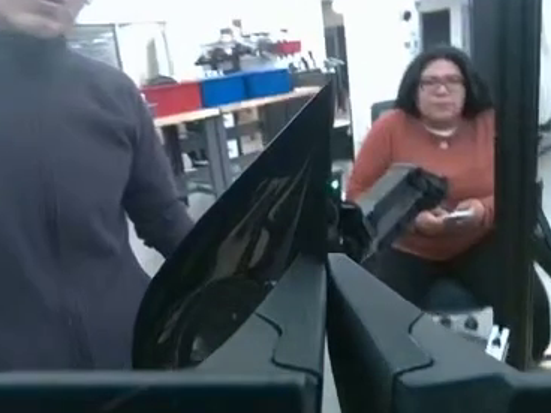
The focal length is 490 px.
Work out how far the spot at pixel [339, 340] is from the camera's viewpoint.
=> About 8.8 centimeters.
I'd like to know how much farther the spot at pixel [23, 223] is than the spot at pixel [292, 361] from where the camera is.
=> About 44.3 centimeters.
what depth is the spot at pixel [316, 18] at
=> About 413.8 centimeters.
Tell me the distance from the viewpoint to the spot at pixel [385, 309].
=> About 7.7 centimeters.
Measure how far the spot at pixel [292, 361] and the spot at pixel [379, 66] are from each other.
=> About 443.3 centimeters.
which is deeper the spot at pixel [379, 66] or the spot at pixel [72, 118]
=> The spot at pixel [379, 66].
